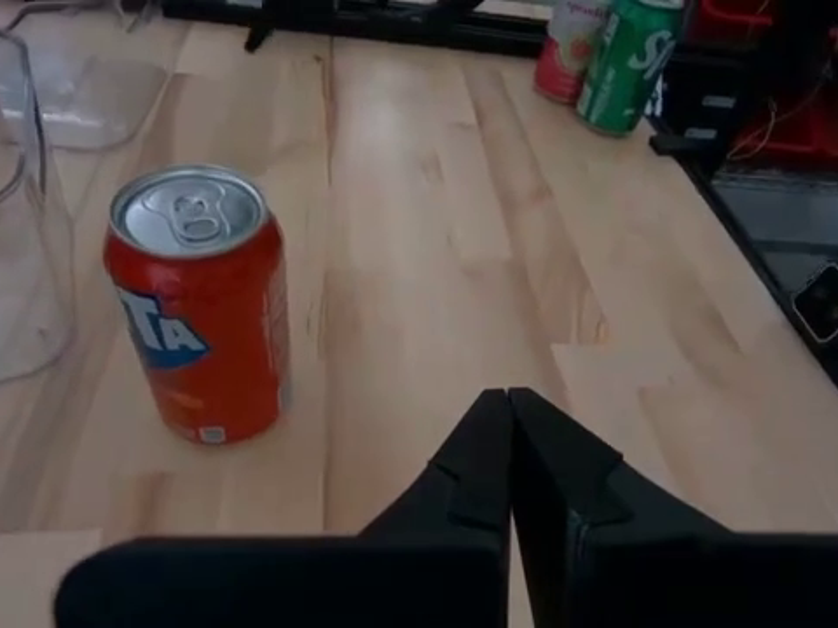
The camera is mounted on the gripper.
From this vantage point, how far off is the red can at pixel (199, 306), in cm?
Somewhere near 20.8 cm.
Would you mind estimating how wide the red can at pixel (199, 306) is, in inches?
Looks like 2.5 in.
